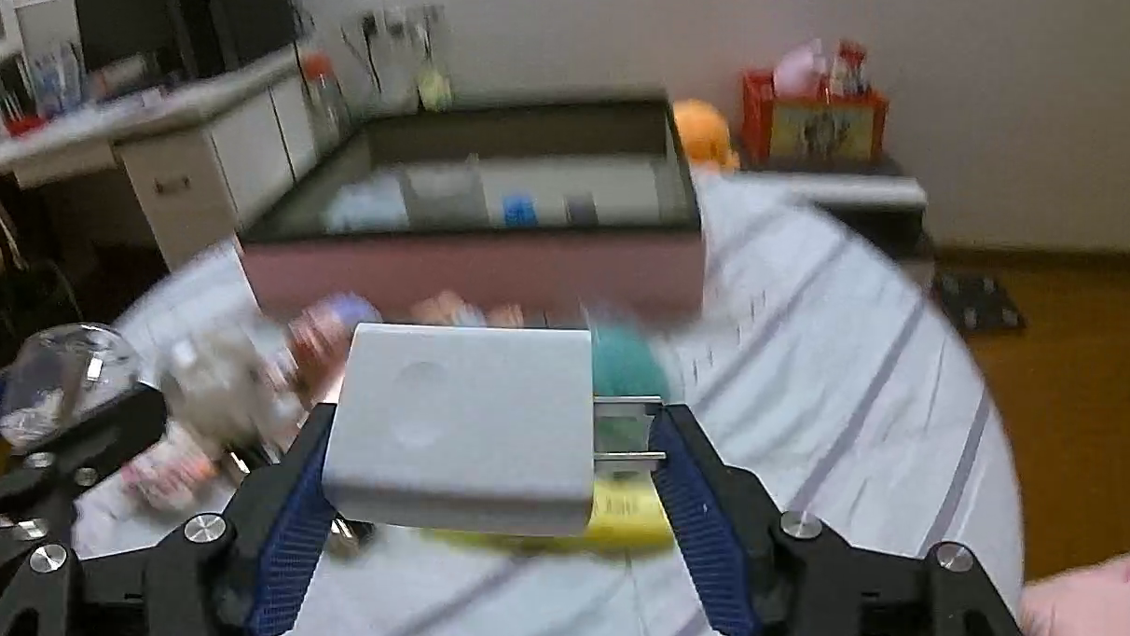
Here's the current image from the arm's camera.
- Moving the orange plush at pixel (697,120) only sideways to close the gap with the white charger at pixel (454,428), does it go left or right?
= left
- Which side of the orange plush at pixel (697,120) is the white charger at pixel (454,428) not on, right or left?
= right
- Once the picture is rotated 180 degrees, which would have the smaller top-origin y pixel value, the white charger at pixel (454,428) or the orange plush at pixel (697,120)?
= the white charger
